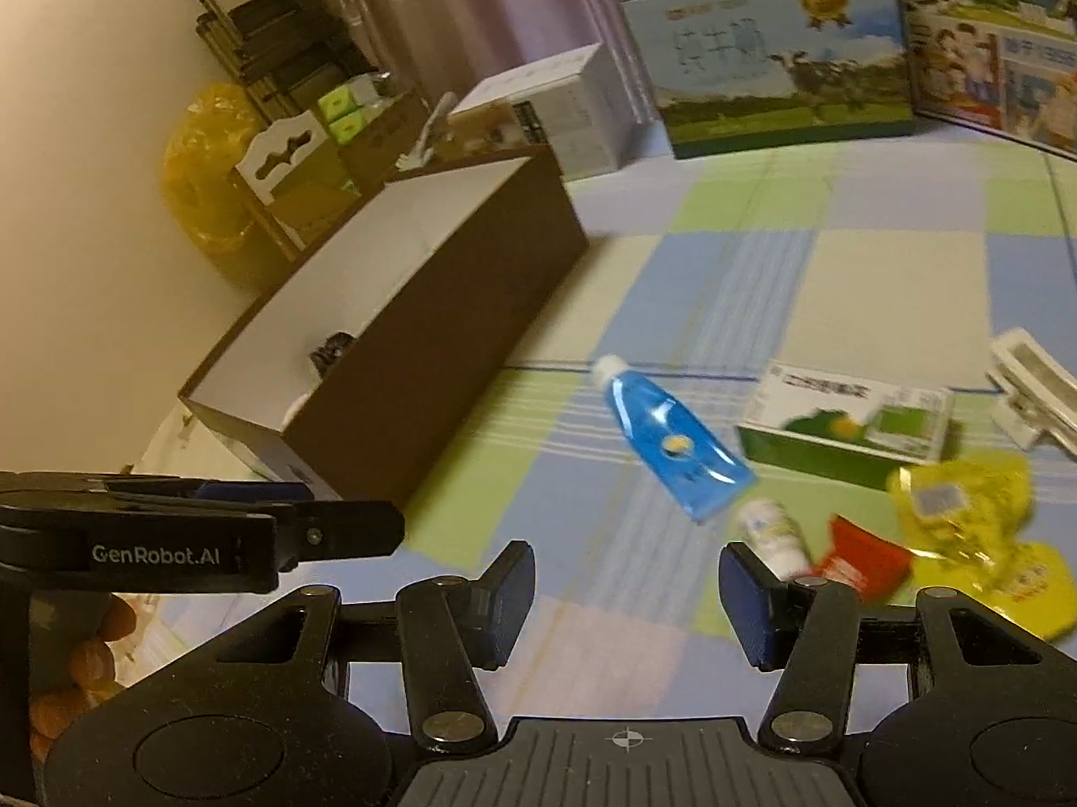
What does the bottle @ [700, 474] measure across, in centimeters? 4.0cm.
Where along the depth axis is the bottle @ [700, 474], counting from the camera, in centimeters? 33.3cm.
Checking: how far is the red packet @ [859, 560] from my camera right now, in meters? 0.247m.
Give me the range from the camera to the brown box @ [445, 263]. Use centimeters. 39.7cm.
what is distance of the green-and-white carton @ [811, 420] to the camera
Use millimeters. 301mm.
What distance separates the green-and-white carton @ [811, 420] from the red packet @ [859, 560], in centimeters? 8.2cm.
